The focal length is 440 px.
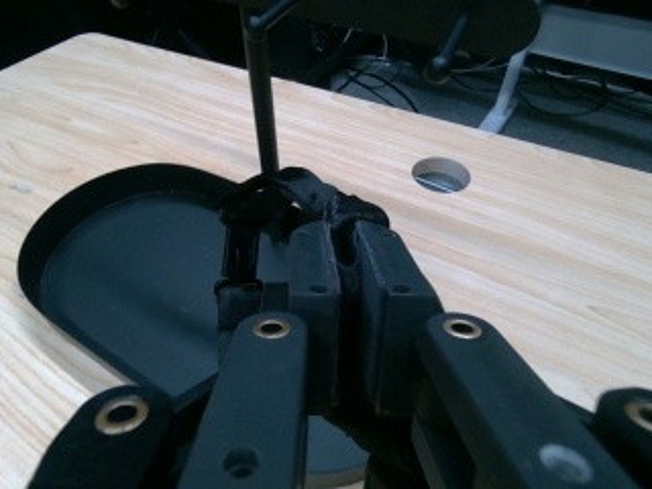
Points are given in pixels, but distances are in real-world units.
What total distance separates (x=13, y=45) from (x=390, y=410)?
132.9cm

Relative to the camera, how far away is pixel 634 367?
266 mm

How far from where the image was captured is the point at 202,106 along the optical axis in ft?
1.53

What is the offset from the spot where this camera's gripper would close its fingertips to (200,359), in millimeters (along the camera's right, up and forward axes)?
(-79, -63, 151)

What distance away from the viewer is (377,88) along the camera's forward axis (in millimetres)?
1753

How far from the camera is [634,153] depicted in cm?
148.8

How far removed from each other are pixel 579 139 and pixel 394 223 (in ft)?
4.86

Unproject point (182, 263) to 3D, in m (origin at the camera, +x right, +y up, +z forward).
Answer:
(-0.104, -0.014, 0.315)

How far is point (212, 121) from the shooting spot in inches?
17.67

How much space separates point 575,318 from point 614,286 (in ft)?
0.14

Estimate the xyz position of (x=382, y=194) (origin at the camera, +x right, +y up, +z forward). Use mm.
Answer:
(46, 41, 370)

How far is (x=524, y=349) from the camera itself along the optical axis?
0.894 feet

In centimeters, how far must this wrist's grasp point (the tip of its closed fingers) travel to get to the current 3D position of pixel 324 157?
30.5

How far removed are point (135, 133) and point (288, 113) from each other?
156mm

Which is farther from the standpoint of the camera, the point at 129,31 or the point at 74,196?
the point at 129,31

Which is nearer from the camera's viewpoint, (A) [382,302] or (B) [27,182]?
(A) [382,302]

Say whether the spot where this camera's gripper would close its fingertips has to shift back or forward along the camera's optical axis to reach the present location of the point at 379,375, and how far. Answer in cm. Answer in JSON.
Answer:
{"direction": "back", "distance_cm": 3.3}

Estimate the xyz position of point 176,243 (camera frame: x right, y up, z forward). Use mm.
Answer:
(-113, 1, 328)

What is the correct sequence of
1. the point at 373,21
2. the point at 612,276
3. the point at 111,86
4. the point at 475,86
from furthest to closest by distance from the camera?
the point at 475,86 → the point at 111,86 → the point at 612,276 → the point at 373,21

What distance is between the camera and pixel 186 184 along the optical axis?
35.9 cm

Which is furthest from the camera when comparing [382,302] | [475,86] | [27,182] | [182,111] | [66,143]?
[475,86]

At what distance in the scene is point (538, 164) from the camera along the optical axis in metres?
0.40

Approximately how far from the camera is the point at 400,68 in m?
1.87

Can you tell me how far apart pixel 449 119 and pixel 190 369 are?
1.55m

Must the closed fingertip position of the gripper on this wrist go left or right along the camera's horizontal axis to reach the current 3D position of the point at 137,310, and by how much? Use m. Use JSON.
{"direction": "left", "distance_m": 0.128}

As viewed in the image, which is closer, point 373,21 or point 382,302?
point 382,302

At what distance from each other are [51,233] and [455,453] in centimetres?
34.1
